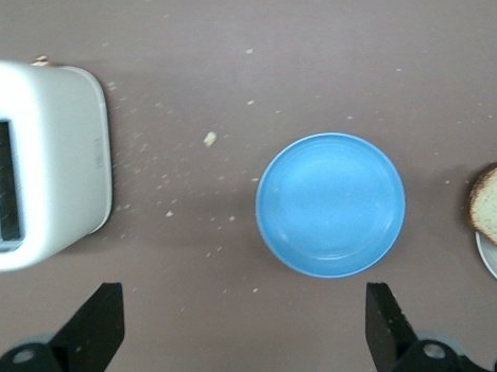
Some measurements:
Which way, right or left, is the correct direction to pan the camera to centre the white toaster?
Left.
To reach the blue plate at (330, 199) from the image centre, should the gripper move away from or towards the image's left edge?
Away from.
